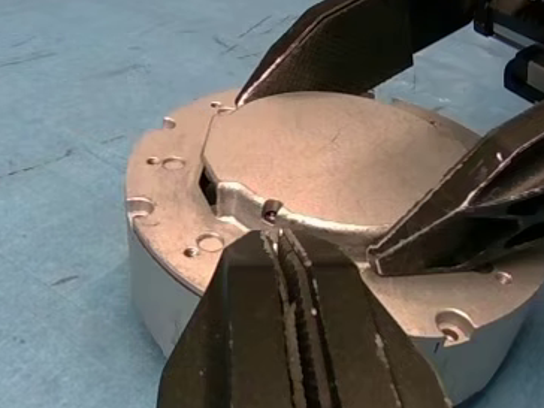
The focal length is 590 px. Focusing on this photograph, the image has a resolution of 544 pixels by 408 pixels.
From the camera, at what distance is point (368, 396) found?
6.3 centimetres

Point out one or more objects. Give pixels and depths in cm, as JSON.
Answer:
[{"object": "motor housing", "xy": [195, 275], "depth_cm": 10.6}]

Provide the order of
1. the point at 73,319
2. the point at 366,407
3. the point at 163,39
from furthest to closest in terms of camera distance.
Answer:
the point at 163,39
the point at 73,319
the point at 366,407

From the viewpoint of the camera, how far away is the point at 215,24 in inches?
12.40

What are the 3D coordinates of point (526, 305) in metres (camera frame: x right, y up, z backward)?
(0.046, -0.019, -0.111)

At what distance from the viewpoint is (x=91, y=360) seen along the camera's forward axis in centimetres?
12.9

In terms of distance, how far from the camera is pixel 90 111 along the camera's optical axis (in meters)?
0.224

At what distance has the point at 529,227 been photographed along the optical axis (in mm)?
109

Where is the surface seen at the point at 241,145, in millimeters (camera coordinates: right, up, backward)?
(-7, 12, -126)

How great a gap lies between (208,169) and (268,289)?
50 mm

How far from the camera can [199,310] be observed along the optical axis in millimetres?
75

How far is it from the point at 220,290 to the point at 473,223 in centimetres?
5.3

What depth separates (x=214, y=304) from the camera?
7.4cm

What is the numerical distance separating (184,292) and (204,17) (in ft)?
0.813

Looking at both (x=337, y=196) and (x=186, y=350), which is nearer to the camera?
(x=186, y=350)

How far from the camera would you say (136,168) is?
5.20 inches

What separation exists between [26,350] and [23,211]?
0.177 ft

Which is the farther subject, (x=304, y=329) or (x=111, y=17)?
(x=111, y=17)
